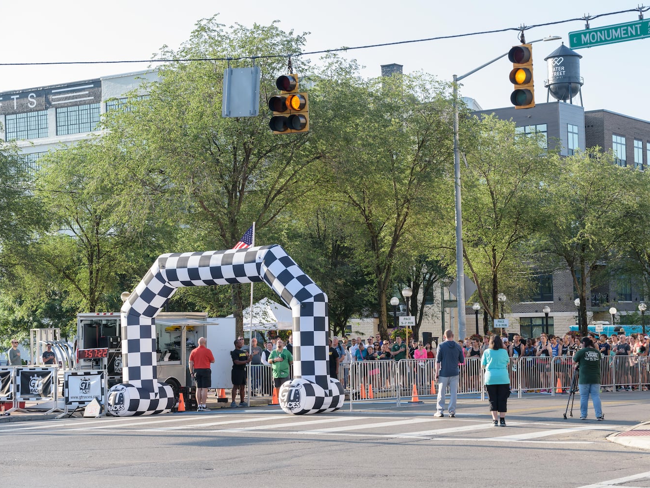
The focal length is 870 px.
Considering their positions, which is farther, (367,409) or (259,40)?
(259,40)

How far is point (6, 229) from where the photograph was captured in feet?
112

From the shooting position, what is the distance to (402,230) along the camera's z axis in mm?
34525

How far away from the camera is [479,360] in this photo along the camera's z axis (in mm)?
24835

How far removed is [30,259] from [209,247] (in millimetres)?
8548

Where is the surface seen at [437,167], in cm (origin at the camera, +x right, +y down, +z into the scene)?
(431, -293, 3348)

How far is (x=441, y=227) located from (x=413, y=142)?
3.81 metres

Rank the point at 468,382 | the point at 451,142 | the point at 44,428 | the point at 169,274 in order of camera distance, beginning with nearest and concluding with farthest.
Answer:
the point at 44,428 < the point at 169,274 < the point at 468,382 < the point at 451,142

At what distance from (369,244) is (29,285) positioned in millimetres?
15057

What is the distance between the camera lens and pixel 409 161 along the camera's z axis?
3365 centimetres

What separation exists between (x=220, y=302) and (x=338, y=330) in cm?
1098

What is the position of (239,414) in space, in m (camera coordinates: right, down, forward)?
(-1.89, 3.76, 19.28)

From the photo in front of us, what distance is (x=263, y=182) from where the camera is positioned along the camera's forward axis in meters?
30.1

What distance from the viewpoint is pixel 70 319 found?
49882 mm

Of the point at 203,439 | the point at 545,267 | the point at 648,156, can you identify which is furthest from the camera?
the point at 648,156

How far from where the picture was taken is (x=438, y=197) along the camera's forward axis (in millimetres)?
34194

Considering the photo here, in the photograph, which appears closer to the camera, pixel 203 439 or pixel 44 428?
pixel 203 439

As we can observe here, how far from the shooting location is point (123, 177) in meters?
27.6

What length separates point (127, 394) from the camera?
19.1m

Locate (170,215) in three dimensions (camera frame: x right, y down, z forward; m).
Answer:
(-4.87, -0.90, 27.71)

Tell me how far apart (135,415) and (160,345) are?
421 centimetres

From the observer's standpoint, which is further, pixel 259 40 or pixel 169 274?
pixel 259 40

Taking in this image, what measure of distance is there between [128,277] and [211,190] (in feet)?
63.8
